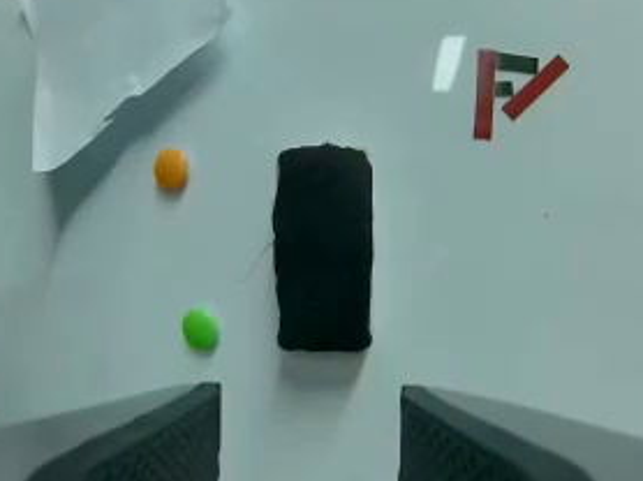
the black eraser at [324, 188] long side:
11 cm
